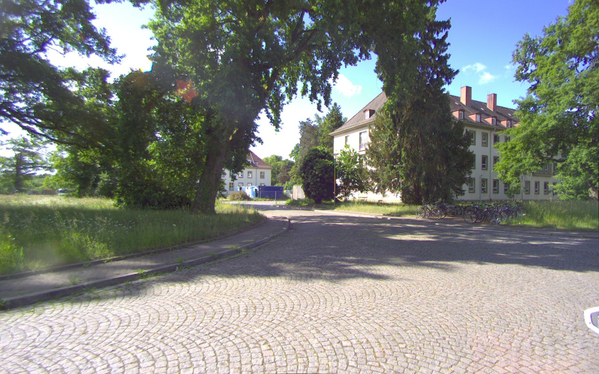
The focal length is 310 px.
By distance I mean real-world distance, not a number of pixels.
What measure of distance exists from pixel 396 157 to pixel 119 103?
25452mm

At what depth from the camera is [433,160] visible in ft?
98.2

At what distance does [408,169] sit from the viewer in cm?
2656

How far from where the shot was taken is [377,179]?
34.0 metres

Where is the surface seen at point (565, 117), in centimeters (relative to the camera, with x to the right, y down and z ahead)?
(2463, -644, 2869)

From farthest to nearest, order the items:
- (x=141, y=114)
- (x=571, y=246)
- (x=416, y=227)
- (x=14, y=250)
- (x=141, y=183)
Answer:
(x=141, y=183)
(x=141, y=114)
(x=416, y=227)
(x=571, y=246)
(x=14, y=250)

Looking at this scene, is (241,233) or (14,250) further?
(241,233)

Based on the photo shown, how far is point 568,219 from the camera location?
15153mm

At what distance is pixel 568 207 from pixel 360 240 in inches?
514

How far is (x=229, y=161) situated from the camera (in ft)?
35.7

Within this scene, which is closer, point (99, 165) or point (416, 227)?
point (416, 227)

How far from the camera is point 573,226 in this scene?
1434 centimetres

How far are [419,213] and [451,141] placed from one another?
12.1 meters

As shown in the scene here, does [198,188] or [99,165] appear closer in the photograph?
[198,188]

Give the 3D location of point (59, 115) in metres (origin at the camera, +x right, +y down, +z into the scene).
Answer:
(-14.21, -4.17, 17.97)

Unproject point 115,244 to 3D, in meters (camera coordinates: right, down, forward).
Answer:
(-4.45, 1.28, 7.33)

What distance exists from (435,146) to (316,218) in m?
13.8

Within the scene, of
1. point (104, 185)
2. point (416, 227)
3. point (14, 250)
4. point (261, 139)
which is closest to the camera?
point (14, 250)

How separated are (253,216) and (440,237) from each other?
921 cm

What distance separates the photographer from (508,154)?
32677 millimetres

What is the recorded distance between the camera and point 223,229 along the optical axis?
36.5ft

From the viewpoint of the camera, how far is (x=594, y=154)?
91.5 ft

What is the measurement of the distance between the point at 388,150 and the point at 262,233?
20272mm
